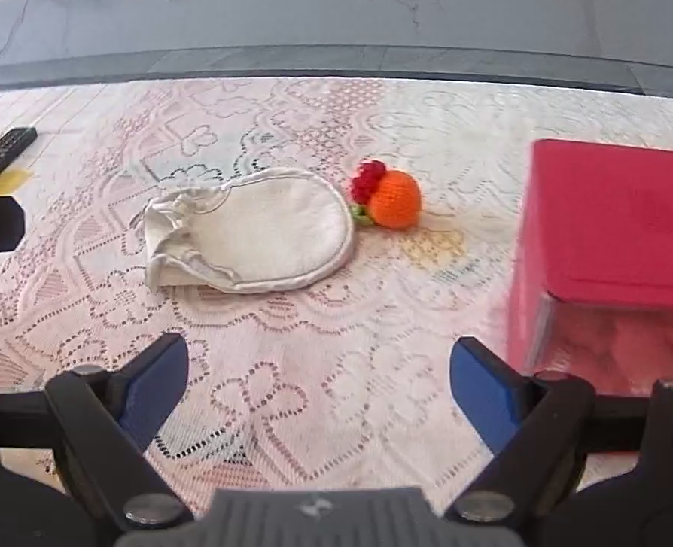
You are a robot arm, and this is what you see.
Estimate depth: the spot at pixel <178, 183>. 47.5 cm from the camera.
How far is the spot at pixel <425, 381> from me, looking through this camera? Depth: 30.7 cm.
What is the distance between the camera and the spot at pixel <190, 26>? 176.2 cm or so.
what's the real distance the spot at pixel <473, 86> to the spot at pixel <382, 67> Looks like 108.8 cm.
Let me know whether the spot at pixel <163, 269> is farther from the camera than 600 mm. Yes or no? no
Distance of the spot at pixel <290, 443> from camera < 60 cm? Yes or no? yes
